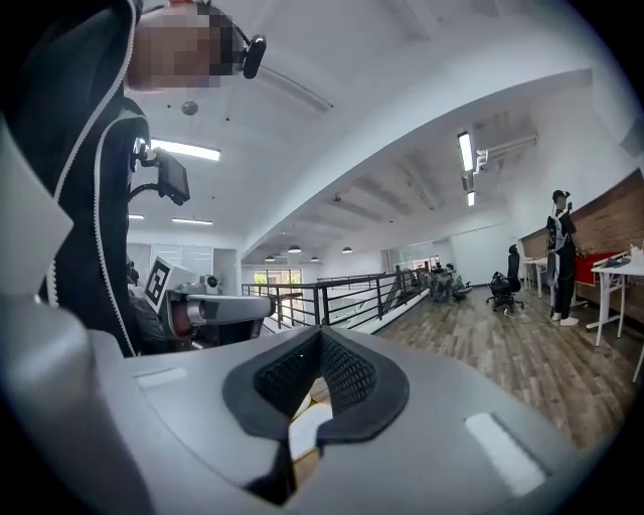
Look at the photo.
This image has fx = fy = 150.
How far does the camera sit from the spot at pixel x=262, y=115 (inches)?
Maybe 72.2 inches.
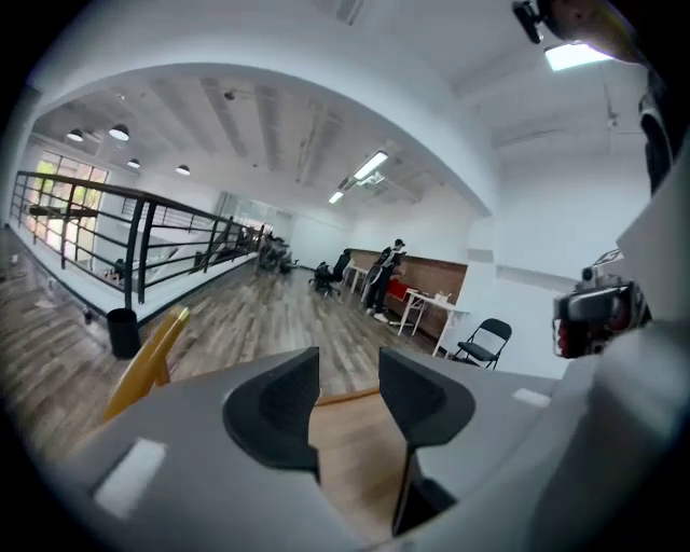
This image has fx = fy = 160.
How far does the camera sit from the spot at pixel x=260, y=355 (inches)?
Maybe 45.3 inches.
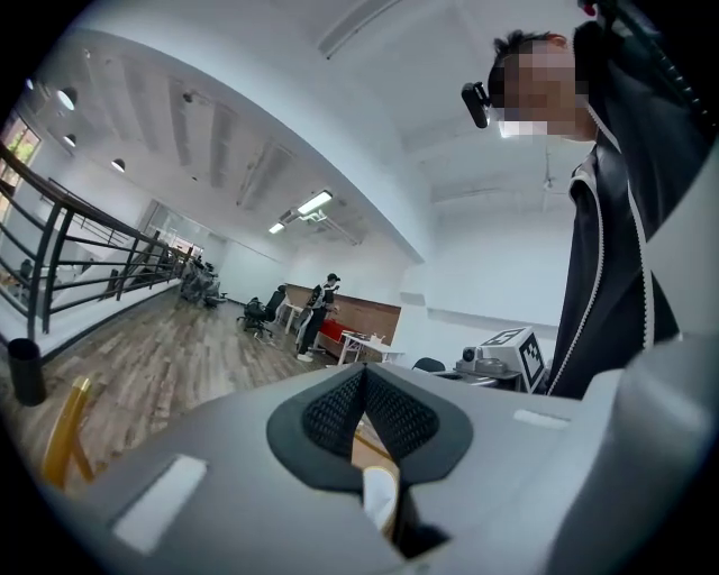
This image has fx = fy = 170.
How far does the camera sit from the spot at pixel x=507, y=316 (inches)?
Maybe 64.4 inches.
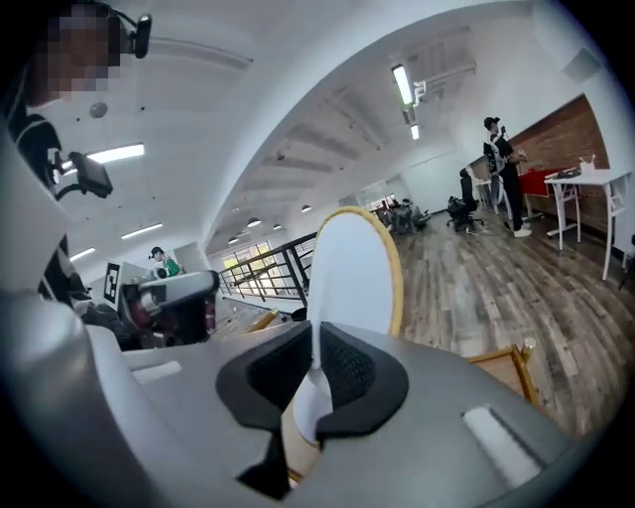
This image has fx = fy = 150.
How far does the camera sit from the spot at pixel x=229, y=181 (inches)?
Maybe 81.8 inches.
